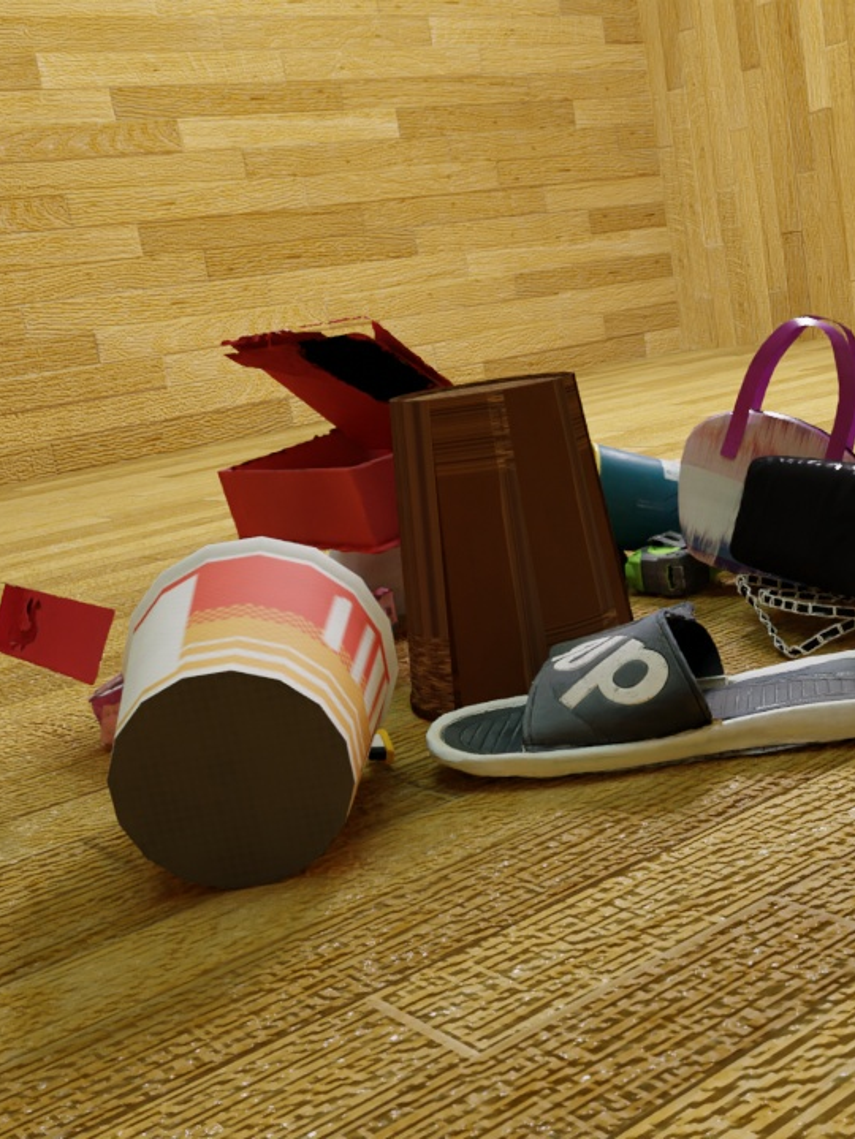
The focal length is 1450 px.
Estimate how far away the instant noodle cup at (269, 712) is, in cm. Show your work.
Edge pixels: (253, 538), (251, 886)
True span: about 14.9 cm
Span in the image = sqrt((253 - 251)^2 + (886 - 538)^2) = 348 px
Distance from the camera = focal length * true span / span in the image = 1450 * 14.9 / 348 = 62.1 cm
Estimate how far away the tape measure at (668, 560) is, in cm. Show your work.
Edge pixels: (624, 570), (713, 571)
True span: about 6.2 cm
Span in the image = sqrt((713 - 624)^2 + (571 - 570)^2) = 89 px
Distance from the camera = focal length * true span / span in the image = 1450 * 6.2 / 89 = 101.0 cm
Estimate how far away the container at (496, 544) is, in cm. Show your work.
Edge pixels: (452, 387), (522, 694)
True span: about 17.1 cm
Span in the image = sqrt((522 - 452)^2 + (694 - 387)^2) = 315 px
Distance from the camera = focal length * true span / span in the image = 1450 * 17.1 / 315 = 78.7 cm
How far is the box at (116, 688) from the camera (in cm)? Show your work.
Edge pixels: (96, 721), (391, 591)
True span: about 19.6 cm
Span in the image = sqrt((391 - 96)^2 + (721 - 591)^2) = 322 px
Distance from the camera = focal length * true span / span in the image = 1450 * 19.6 / 322 = 88.3 cm
